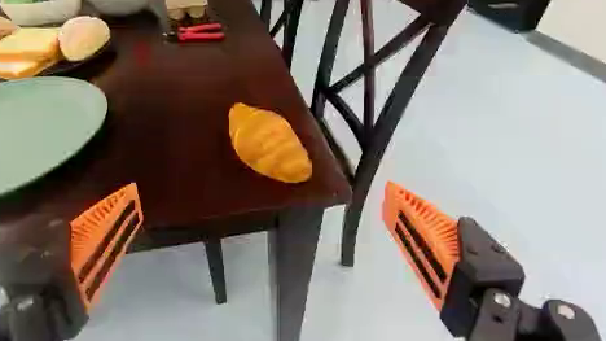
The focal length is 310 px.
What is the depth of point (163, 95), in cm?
47.4
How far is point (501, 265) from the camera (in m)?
0.114
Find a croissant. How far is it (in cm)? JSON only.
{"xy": [266, 141], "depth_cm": 33.1}
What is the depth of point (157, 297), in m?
0.891
